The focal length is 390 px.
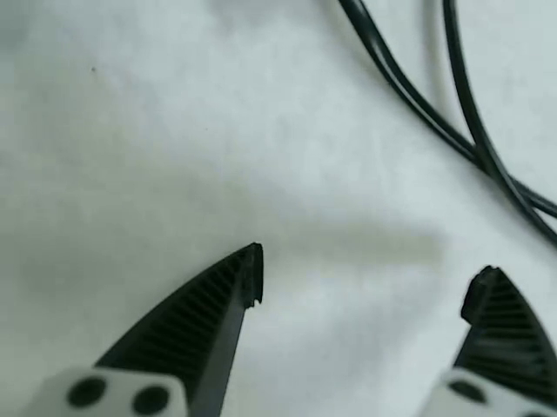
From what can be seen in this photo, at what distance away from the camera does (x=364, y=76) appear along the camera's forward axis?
0.396 feet

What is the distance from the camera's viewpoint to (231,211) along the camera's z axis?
0.418 ft

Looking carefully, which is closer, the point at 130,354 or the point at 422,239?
the point at 130,354

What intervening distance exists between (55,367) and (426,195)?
14.0 centimetres

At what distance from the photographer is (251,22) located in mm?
115

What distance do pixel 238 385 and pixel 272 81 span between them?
0.11 metres

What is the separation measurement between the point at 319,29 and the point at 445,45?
0.04 m

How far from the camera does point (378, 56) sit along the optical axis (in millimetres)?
113

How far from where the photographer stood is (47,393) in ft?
0.22

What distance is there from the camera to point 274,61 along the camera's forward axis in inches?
4.65

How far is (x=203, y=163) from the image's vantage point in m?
0.12

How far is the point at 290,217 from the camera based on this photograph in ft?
0.42

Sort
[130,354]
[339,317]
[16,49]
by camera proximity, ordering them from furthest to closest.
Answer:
1. [339,317]
2. [16,49]
3. [130,354]

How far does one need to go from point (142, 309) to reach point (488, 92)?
0.13 meters

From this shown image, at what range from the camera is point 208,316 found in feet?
0.32

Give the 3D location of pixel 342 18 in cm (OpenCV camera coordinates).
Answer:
(1.7, -5.6, 11.7)

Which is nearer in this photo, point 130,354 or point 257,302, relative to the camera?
point 130,354

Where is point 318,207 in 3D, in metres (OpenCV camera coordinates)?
(0.011, -0.001, 0.129)

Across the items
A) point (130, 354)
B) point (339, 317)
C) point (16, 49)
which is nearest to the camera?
point (130, 354)

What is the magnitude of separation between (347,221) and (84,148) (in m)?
0.09

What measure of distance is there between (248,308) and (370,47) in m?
0.09

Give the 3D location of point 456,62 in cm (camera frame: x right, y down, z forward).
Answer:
(4.9, -4.3, 11.4)
